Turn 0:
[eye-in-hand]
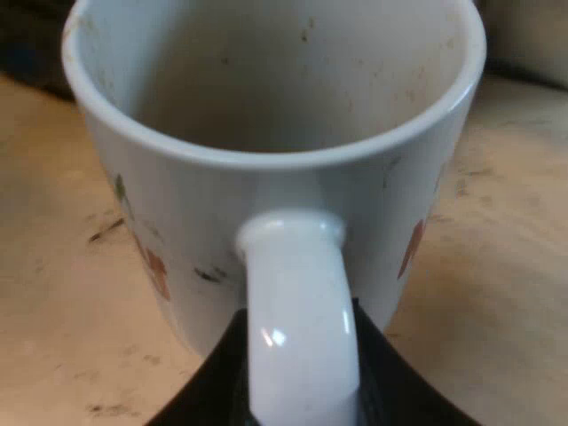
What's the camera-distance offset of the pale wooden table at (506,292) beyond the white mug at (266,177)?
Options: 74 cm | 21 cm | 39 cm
21 cm
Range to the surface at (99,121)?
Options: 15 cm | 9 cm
9 cm
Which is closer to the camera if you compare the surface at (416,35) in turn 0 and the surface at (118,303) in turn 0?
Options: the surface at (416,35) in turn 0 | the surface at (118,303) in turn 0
the surface at (416,35) in turn 0
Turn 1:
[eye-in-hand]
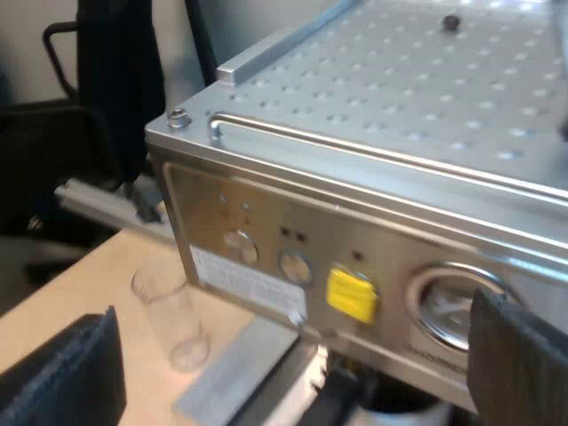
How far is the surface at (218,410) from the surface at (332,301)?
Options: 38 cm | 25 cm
25 cm
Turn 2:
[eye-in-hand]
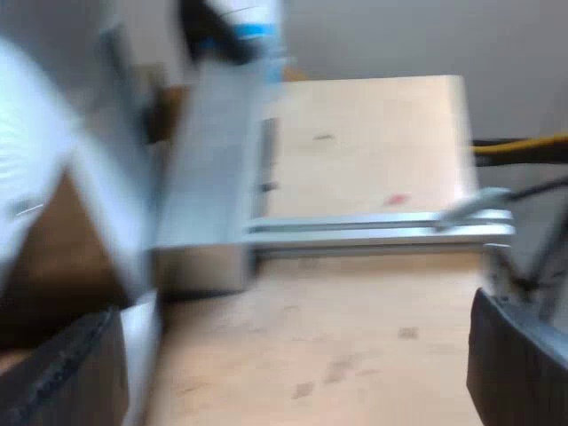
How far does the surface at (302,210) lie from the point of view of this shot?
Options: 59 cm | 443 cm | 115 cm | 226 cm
59 cm
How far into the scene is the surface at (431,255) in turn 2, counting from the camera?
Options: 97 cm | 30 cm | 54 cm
54 cm
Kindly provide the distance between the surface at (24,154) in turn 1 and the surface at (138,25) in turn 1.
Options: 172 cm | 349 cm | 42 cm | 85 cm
42 cm
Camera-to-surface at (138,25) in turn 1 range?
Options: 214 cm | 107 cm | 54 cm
107 cm
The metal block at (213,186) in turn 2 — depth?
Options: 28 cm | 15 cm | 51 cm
51 cm
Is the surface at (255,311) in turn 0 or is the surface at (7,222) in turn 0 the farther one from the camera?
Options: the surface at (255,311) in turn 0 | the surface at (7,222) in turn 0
the surface at (7,222) in turn 0
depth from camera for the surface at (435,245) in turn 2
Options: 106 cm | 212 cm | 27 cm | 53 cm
53 cm
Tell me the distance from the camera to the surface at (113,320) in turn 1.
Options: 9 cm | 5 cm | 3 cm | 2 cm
9 cm
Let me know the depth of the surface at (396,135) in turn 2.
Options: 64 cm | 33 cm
64 cm
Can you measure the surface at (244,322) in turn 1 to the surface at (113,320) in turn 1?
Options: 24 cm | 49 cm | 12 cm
49 cm
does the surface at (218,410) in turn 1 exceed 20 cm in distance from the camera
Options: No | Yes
Yes
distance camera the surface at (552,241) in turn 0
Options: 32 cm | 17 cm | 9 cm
32 cm
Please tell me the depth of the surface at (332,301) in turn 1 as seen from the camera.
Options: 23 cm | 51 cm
23 cm
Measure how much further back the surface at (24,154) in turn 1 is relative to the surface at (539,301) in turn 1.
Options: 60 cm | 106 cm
106 cm
